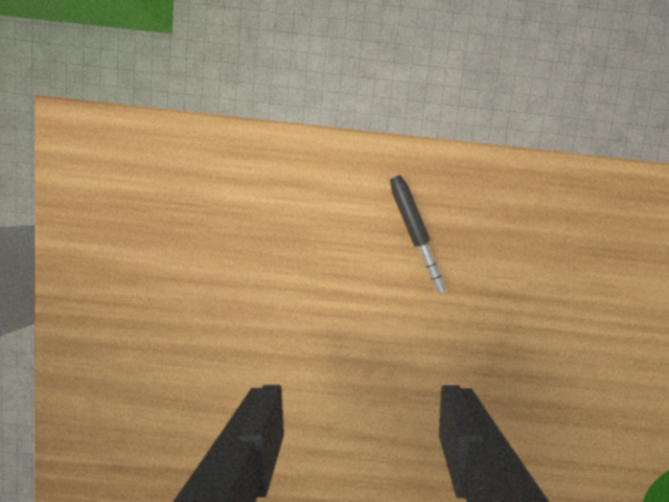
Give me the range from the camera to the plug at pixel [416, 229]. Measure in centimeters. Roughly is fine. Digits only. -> 20
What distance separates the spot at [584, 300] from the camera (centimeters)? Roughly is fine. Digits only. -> 20
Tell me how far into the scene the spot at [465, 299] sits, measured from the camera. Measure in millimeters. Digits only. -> 209
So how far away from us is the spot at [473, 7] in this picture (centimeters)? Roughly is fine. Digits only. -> 100
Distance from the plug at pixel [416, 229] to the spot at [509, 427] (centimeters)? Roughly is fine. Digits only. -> 13
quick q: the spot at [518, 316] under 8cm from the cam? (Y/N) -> N
